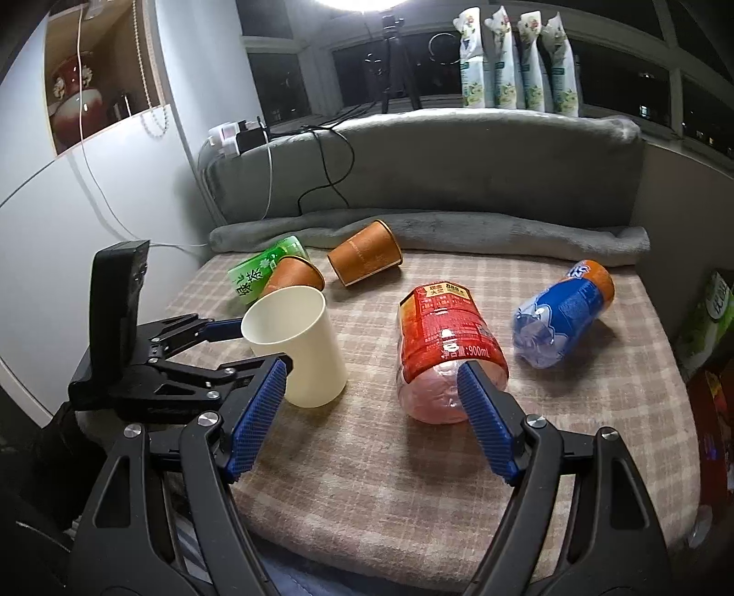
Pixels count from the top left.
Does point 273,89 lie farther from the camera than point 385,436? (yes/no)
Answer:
yes
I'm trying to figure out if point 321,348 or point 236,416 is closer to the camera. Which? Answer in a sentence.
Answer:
Point 236,416 is closer.
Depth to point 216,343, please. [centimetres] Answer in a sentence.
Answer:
The camera is 35 centimeters from point 216,343.
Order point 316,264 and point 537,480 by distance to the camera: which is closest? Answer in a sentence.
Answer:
Point 537,480 is nearer the lens.
